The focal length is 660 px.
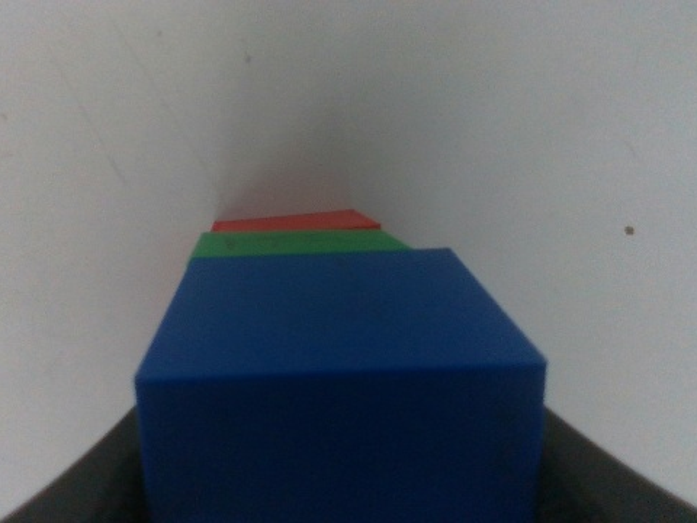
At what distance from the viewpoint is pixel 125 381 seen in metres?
0.23

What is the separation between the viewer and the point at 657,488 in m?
0.08

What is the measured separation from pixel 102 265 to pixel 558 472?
17.4 centimetres

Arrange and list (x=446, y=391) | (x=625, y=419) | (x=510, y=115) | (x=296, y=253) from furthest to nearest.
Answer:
(x=625, y=419)
(x=510, y=115)
(x=296, y=253)
(x=446, y=391)

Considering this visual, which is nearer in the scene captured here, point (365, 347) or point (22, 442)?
point (365, 347)

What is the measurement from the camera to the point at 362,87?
22.3 centimetres

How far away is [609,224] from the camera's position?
0.24m

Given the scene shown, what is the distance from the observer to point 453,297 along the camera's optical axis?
0.11 metres

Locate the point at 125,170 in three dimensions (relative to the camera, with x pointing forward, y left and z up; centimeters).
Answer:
(21.4, 7.4, 3.0)

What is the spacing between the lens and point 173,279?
22.3cm

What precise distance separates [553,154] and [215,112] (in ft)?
0.39

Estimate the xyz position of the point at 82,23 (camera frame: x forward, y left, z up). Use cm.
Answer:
(20.5, 8.4, 7.5)

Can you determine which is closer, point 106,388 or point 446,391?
point 446,391

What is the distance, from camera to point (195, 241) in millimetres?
222

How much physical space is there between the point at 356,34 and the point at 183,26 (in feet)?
0.19

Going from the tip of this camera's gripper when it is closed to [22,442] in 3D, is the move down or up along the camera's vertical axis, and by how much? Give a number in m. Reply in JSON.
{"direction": "down", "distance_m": 0.032}

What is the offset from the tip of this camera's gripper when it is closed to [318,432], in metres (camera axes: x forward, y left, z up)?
(-0.033, 0.001, 0.009)

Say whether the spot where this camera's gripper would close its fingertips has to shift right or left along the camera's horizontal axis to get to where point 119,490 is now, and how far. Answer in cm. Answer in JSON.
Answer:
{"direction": "left", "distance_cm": 2.6}

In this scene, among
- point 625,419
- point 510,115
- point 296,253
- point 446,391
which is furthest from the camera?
point 625,419

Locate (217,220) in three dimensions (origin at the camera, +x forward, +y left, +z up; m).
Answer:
(0.222, 0.045, 0.014)

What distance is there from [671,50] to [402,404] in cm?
20.6

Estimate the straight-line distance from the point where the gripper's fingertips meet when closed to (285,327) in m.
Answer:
0.03

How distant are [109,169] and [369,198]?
0.289 feet

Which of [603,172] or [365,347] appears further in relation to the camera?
[603,172]

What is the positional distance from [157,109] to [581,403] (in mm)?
187

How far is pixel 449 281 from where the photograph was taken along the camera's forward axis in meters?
0.12

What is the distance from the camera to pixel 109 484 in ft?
0.27
